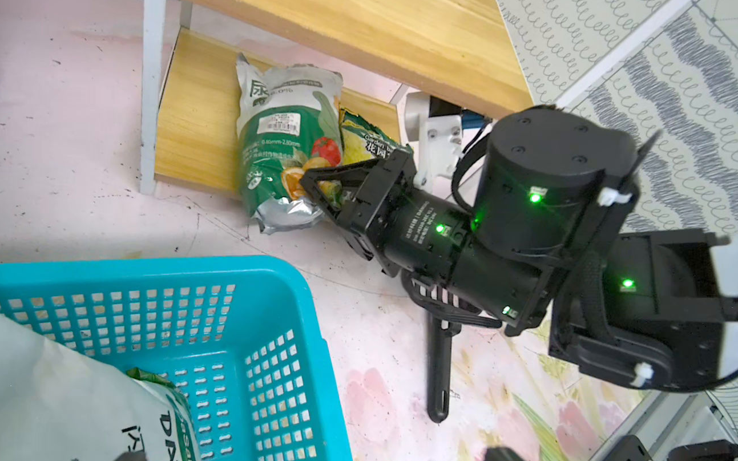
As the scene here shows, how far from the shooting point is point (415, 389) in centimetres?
40.3

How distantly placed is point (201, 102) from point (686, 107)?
2.101 feet

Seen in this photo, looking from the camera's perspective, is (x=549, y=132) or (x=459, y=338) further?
(x=459, y=338)

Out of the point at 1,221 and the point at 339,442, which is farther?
the point at 1,221

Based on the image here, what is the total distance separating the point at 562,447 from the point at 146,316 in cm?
46.5

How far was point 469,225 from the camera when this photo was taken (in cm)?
28.3

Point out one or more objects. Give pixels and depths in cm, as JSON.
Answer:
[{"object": "yellow bag", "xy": [366, 137], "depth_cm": 45.7}, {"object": "green fertilizer bag", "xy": [289, 141], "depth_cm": 35.5}, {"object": "turquoise basket", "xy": [131, 269], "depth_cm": 22.3}]

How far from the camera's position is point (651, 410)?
553mm

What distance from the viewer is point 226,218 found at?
388 millimetres

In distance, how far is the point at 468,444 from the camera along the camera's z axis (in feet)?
1.323

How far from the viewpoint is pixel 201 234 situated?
36.6cm

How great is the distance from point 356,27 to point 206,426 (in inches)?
11.96

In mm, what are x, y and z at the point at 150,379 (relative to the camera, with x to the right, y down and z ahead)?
(-170, 108, 272)

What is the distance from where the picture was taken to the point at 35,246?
0.286 meters

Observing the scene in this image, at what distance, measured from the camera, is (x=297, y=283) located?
274 mm

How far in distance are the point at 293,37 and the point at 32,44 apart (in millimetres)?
337

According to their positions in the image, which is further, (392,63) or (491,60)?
(491,60)

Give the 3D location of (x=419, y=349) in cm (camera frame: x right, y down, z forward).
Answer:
(5.3, 12.4, 43.0)
